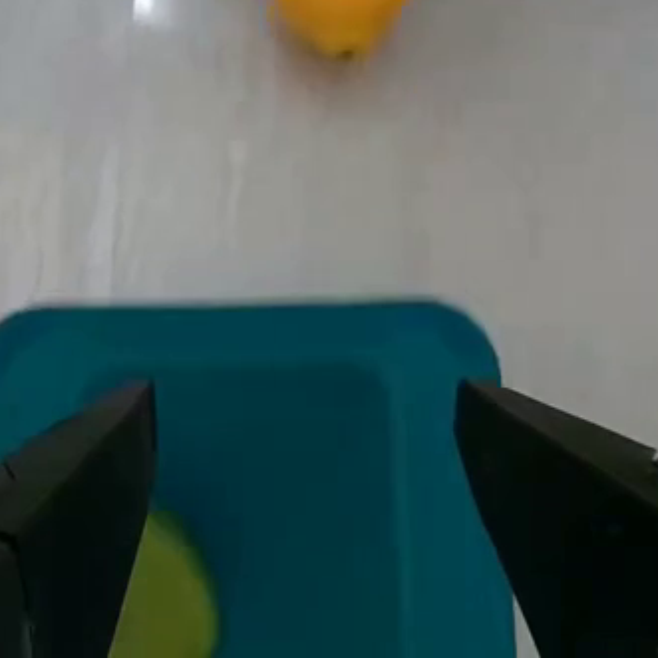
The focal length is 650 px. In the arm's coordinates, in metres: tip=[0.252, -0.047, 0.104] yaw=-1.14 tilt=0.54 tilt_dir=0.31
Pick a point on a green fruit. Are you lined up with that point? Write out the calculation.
Green fruit: at (167, 589)
Where the gripper would land: (258, 424)
Offset right in the picture ≈ -0.027 m
Offset up in the picture ≈ -0.043 m
Picture right, in the arm's axes = (cos(yaw), sin(yaw)) = (cos(-1.14), sin(-1.14)) = (0.418, -0.909)
Picture up, in the arm's axes = (-sin(yaw), cos(yaw)) = (0.909, 0.418)
Move = offset right * picture right + offset up * picture up = -0.027 * (0.418, -0.909) + (-0.043) * (0.909, 0.418) = (-0.050, 0.007) m
Goal = tip + move = (0.252, -0.047) + (-0.050, 0.007) = (0.202, -0.040) m
Distance to move = sqrt((-0.050)^2 + 0.007^2) = 0.050 m
Lined up (within 0.02 m)? 0.050 >= 0.02, so no
